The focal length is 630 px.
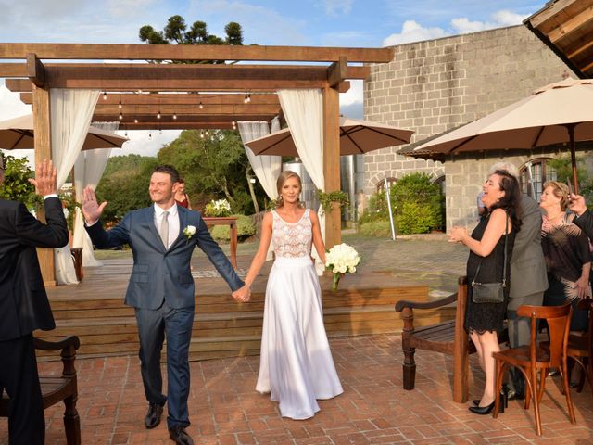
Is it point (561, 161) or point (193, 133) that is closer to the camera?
point (561, 161)

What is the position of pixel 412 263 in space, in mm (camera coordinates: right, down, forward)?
(2493, 884, 13609)

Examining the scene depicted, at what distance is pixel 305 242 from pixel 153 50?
199 inches

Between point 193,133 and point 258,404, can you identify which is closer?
point 258,404

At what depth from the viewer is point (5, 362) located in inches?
138

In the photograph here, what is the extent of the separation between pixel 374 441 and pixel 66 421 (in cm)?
210

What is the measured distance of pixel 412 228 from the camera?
21.6 metres

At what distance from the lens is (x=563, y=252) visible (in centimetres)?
571

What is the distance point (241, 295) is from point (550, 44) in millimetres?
5334

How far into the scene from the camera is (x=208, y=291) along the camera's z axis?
8.14 m

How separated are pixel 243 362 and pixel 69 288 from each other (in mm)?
3165

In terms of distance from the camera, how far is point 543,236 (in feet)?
19.0

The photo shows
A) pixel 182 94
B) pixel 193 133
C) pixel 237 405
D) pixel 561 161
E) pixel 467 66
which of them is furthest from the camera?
pixel 193 133

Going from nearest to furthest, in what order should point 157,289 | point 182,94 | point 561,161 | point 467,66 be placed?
point 157,289 → point 182,94 → point 561,161 → point 467,66

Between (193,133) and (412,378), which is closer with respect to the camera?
(412,378)

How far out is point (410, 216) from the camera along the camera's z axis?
2162 centimetres

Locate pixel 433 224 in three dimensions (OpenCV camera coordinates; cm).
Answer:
(468, 8, 2173)

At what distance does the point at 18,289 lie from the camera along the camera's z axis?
11.7 feet

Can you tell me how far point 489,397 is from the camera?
4.92 m

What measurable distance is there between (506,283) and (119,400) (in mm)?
3365

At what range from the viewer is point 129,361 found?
6.95 meters

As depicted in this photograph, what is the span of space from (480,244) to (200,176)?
28.4 metres

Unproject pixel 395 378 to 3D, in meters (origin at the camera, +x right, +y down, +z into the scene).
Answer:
(0.93, 1.47, 5.96)
